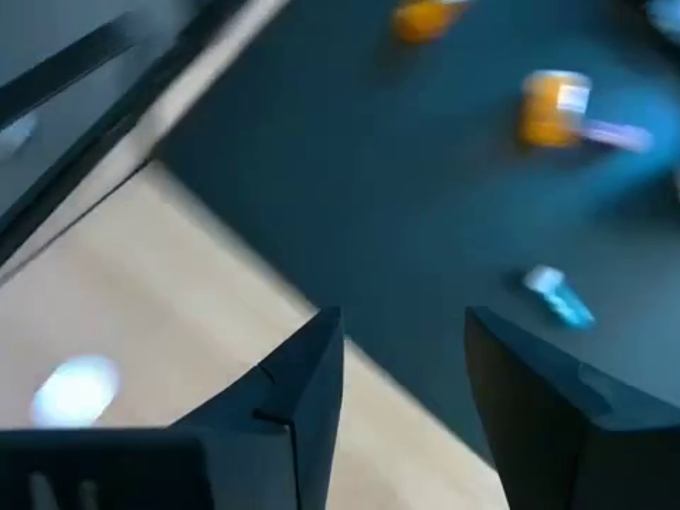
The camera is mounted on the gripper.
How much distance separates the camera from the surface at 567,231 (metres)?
0.466 metres
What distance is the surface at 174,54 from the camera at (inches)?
14.4 inches
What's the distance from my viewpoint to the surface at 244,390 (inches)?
2.7 inches
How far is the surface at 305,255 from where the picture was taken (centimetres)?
36.4 centimetres
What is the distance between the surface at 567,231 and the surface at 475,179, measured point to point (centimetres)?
12.0 centimetres
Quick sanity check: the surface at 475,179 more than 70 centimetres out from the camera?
no
